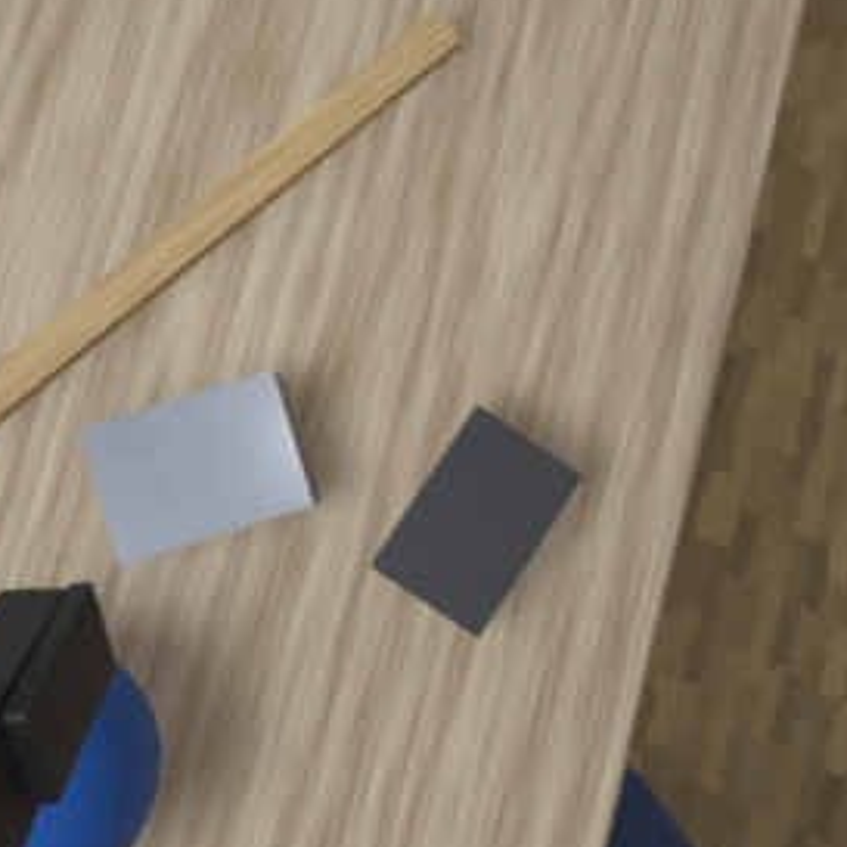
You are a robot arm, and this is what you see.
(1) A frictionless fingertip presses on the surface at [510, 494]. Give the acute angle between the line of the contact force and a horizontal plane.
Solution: 90°
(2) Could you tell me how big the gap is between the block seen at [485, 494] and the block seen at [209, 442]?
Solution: 0.022m
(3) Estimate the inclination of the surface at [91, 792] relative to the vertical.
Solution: 42°
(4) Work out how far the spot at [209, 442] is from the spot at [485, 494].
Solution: 0.078m
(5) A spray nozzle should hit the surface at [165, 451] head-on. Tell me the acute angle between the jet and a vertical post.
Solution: 0°
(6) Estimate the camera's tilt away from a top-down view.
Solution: 2°
